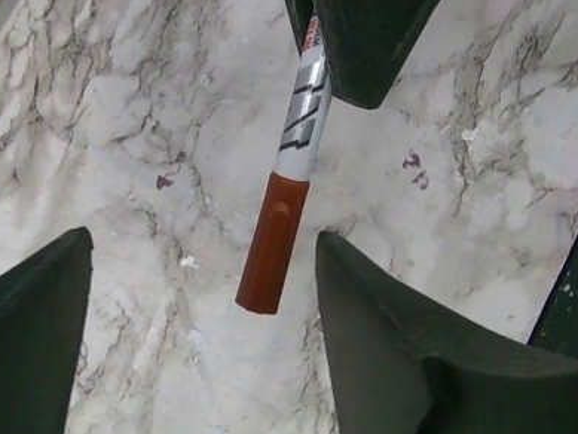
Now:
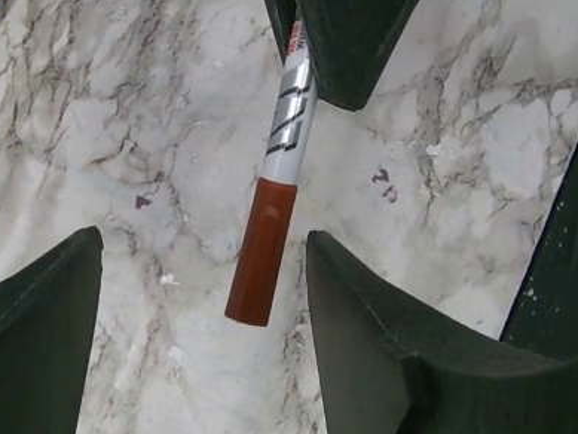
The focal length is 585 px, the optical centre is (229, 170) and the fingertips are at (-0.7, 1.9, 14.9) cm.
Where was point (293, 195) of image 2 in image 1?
[305, 191]
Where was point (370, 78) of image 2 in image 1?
[386, 77]
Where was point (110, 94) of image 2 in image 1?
[132, 70]
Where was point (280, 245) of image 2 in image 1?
[289, 241]
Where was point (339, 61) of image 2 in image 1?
[355, 61]
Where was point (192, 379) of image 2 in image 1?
[210, 364]
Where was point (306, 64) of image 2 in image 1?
[322, 62]
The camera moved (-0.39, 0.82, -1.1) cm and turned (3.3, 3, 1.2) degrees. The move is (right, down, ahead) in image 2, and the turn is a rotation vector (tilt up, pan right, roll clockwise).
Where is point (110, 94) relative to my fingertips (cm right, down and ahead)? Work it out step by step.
In image 1: (132, 70)
Lens distortion: small
With the camera's turn undone = (132, 70) rotated by (-3.3, -3, -1.2) degrees = (99, 106)
Parallax in y = 106 − 94 = 12 px
Pixels from centre = 106 − 170 = -64 px
Depth = (focal length × move down − pixels from centre × move ahead) / parallax = (585 × 0.82 − (-64) × (-1.1)) / 12 = (479.7 − 70.4) / 12 = 409.3 / 12 = 34.1 cm
Right of the camera = (x − centre x) × depth / focal length = (110 − 229) × 34.1 / 585 = -6.9 cm
Down from the camera = (y − centre y) × depth / focal length = (94 − 170) × 34.1 / 585 = -4.4 cm
Offset = (right, down, depth) − fingertips = (-6.9, -4.4, 34.1) − (-0.7, 1.9, 14.9) = (-6.2, -6.3, 19.2) cm
Between the fingers? no
